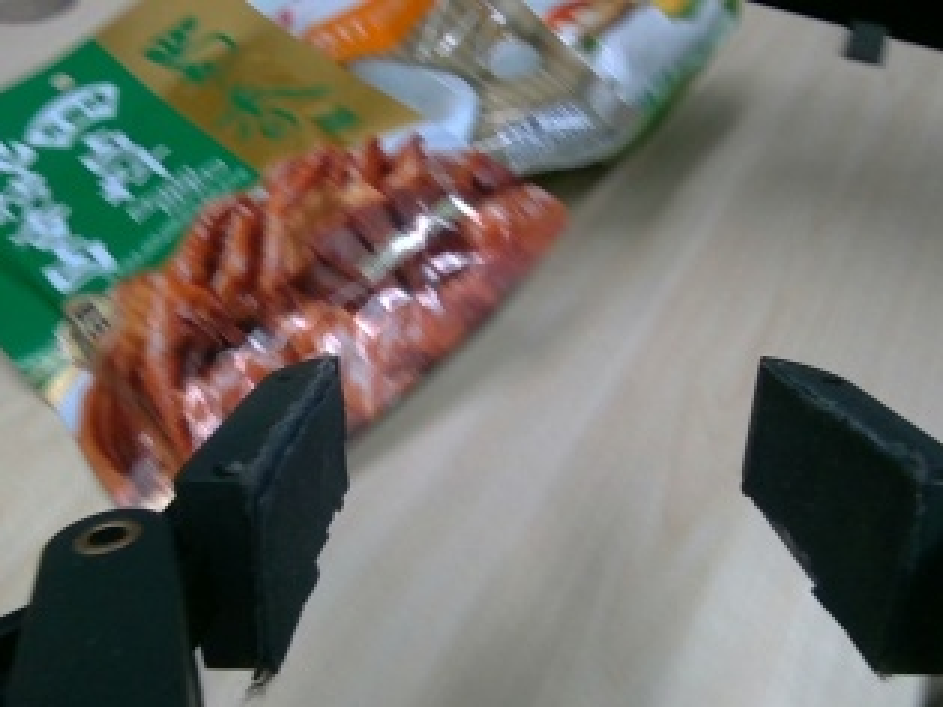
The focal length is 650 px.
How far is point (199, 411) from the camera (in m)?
0.194
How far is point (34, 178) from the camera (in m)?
0.252
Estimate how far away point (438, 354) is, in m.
0.203
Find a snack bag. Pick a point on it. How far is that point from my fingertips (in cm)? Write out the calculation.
Where the fingertips would meet: at (546, 402), depth: about 11.4 cm
Snack bag: at (202, 223), depth: about 22.5 cm
Forward = object depth - fingertip depth = 22.5 - 11.4 = 11.1 cm
Right of the fingertips: about -11.0 cm
Down from the fingertips: about -5.5 cm
Distance = sqrt(forward^2 + right^2 + down^2) = sqrt(11.1^2 + (-11.0)^2 + (-5.5)^2) = 16.6 cm
